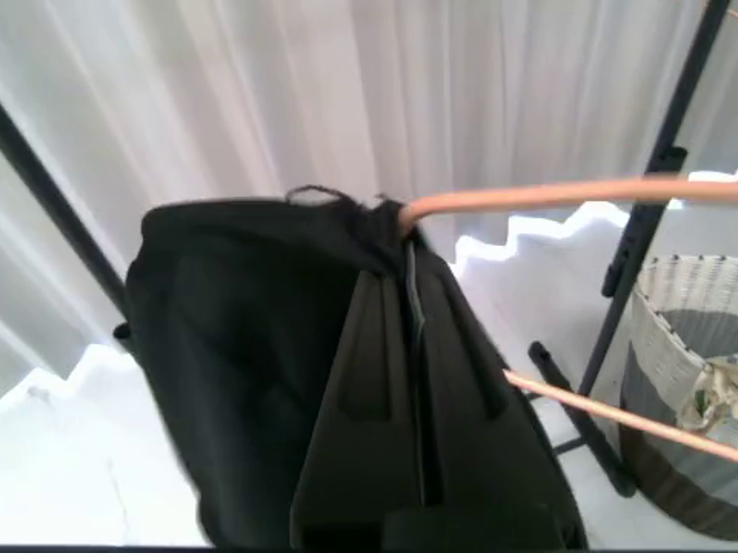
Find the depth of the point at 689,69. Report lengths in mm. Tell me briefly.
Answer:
The camera sees the point at 689,69 at a depth of 597 mm.
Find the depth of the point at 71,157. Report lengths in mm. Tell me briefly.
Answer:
The camera sees the point at 71,157 at a depth of 1042 mm.
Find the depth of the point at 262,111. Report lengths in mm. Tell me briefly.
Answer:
The camera sees the point at 262,111 at a depth of 1095 mm.
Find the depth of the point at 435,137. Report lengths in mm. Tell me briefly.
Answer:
The camera sees the point at 435,137 at a depth of 1253 mm.
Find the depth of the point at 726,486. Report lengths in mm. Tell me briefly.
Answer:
The camera sees the point at 726,486 at a depth of 852 mm.
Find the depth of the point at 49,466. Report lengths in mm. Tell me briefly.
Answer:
The camera sees the point at 49,466 at a depth of 1246 mm.
